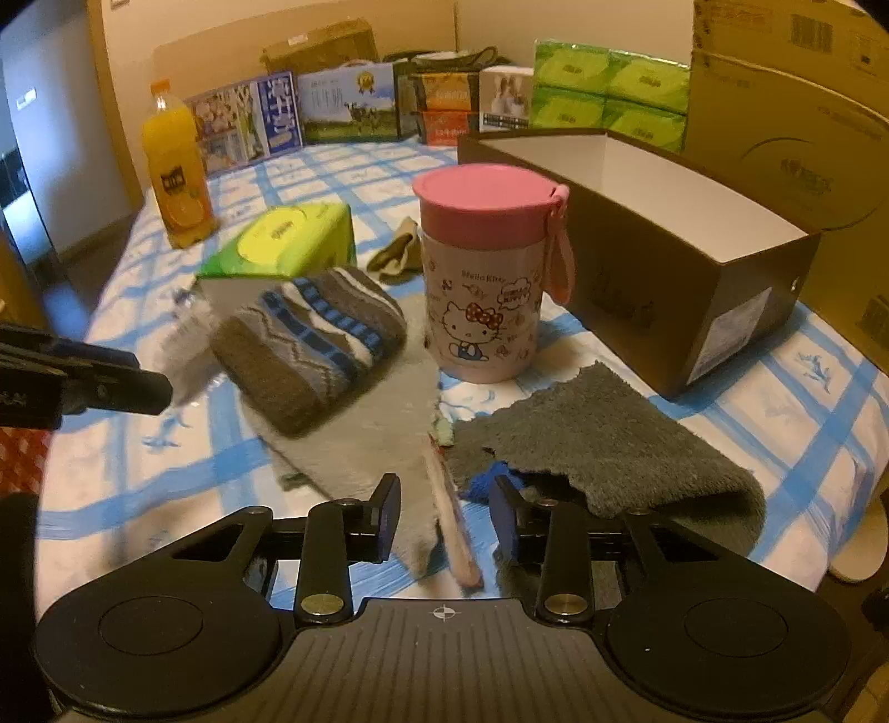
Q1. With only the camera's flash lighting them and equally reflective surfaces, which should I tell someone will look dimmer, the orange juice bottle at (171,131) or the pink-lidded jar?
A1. the orange juice bottle

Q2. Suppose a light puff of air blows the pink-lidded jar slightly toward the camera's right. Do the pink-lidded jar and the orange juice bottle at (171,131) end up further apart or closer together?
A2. further apart

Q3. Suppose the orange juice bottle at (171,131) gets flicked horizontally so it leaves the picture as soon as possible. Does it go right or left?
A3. left

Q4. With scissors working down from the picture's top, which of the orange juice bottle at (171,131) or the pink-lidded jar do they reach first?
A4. the orange juice bottle

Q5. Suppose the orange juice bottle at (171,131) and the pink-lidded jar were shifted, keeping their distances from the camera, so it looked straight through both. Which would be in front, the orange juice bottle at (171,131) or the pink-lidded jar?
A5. the pink-lidded jar

